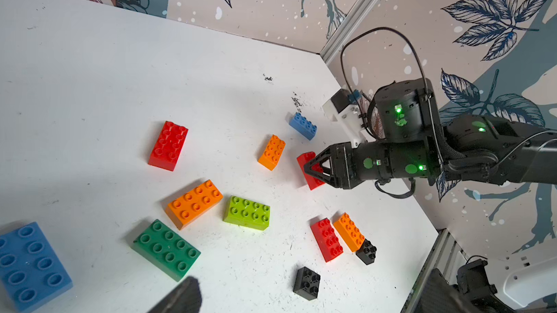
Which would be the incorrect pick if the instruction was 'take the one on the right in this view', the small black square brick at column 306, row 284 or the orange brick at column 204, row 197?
the orange brick
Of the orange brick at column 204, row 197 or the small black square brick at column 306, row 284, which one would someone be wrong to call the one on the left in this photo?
the small black square brick
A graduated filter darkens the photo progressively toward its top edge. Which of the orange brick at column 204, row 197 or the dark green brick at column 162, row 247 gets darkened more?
the orange brick
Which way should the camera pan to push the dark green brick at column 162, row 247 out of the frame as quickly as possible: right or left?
right
